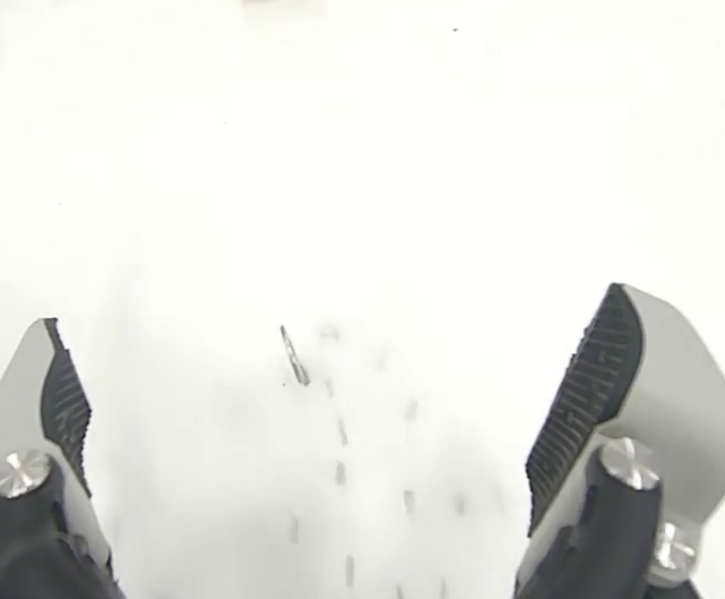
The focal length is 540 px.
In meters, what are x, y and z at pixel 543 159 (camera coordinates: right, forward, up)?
(0.076, 0.236, 0.059)

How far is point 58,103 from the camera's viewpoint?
23.2cm

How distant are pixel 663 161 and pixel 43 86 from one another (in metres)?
0.279

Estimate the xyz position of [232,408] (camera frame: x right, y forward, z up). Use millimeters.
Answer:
(-45, 190, -38)

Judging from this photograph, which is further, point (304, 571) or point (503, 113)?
point (503, 113)

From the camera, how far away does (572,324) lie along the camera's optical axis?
8.30 inches

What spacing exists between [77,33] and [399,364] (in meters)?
0.224

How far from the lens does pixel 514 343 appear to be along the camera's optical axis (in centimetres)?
20.6

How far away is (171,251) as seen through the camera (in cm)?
20.9

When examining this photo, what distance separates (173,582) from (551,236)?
18.6cm

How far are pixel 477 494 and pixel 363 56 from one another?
0.192 m

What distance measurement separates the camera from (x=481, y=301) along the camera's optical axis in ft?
0.692

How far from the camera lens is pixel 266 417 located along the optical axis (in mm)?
190

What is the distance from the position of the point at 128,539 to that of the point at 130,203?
5.13 inches

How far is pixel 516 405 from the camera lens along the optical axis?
19.8 centimetres

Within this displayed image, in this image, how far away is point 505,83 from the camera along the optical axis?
0.816 feet

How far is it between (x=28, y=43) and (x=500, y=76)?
229 millimetres

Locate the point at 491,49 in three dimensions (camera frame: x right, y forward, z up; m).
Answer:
(0.060, 0.256, 0.116)

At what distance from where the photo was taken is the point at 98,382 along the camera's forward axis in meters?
0.190

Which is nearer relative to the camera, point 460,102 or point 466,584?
point 466,584
